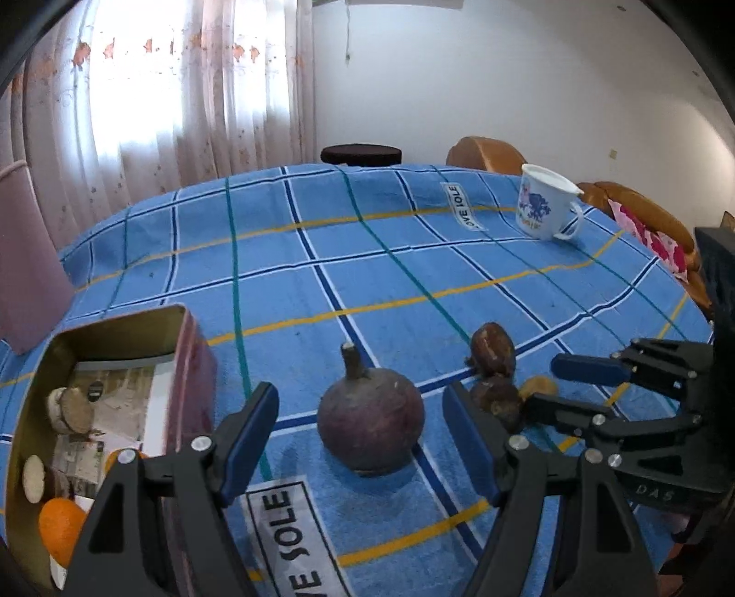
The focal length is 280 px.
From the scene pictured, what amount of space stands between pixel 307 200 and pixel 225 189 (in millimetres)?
112

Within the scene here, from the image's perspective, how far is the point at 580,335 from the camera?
0.20 metres

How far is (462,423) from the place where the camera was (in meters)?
0.09

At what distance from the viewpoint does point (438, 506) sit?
4.34 inches

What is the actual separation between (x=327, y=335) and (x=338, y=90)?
2.54 metres

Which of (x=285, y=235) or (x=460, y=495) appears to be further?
(x=285, y=235)

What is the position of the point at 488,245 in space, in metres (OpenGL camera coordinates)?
(0.158, 0.085, -0.314)

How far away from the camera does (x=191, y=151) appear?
3.173ft

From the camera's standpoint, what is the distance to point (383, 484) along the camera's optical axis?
0.12m

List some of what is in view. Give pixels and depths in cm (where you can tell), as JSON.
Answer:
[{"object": "stemmed purple fruit", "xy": [370, 425], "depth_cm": 10.6}, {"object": "tin", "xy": [110, 363]}, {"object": "table", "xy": [368, 257], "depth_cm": 27.6}]

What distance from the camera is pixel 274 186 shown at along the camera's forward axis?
1.053ft

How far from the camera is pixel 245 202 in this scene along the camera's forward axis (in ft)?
1.02

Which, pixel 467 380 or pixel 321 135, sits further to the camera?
pixel 321 135

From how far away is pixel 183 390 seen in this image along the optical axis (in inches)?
4.50

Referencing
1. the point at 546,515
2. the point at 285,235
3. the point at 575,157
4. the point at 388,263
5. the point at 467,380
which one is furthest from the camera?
the point at 575,157

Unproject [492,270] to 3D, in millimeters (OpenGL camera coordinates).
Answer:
(139, 46, -269)

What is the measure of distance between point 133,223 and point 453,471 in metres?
0.43

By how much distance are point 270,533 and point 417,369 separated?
0.430ft
